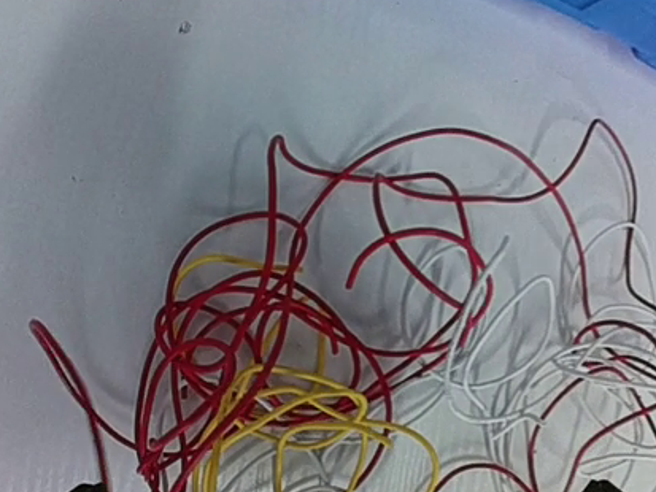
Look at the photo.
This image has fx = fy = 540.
pixel (632, 262) depth value: 21.0 centimetres
depth of pixel (275, 280): 16.5 centimetres
farther one between pixel (510, 359) and pixel (258, 343): pixel (510, 359)
pixel (402, 403) z-depth: 17.8 centimetres
